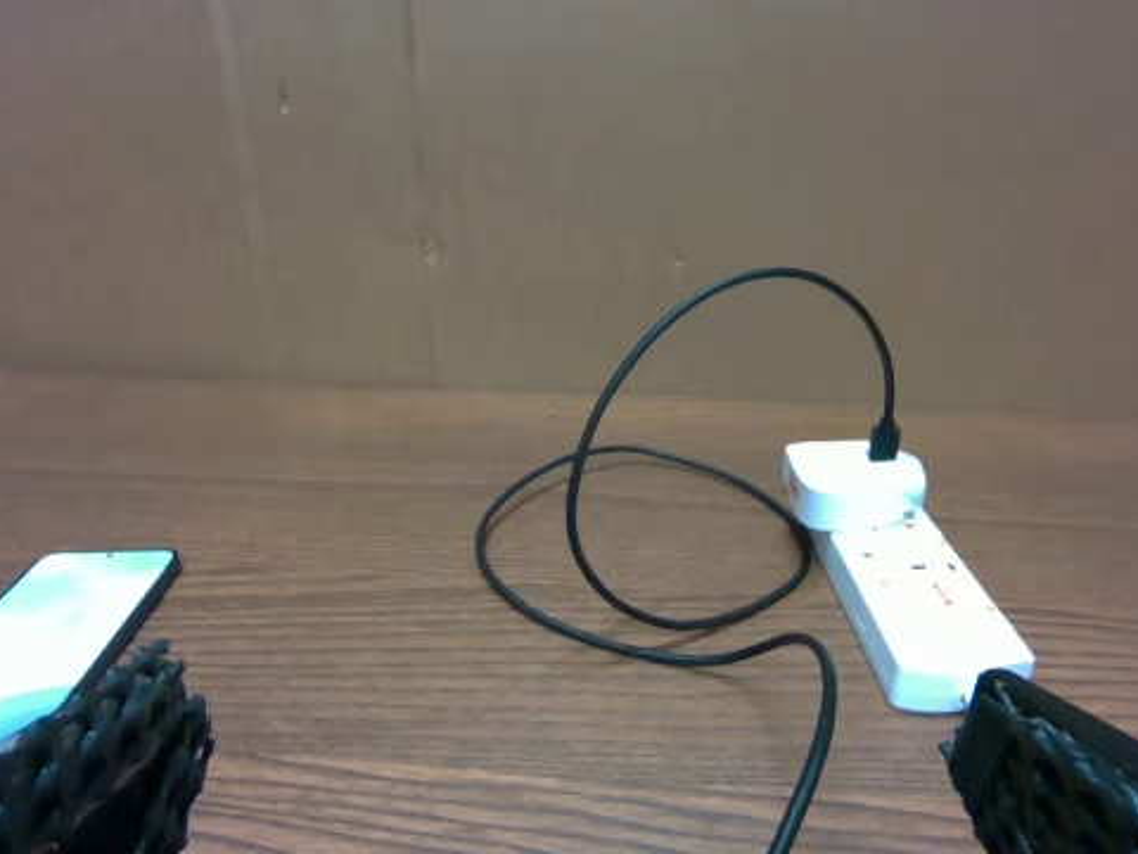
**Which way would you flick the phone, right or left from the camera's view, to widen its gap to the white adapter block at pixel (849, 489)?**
Left

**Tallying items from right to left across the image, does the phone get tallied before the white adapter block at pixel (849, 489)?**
No

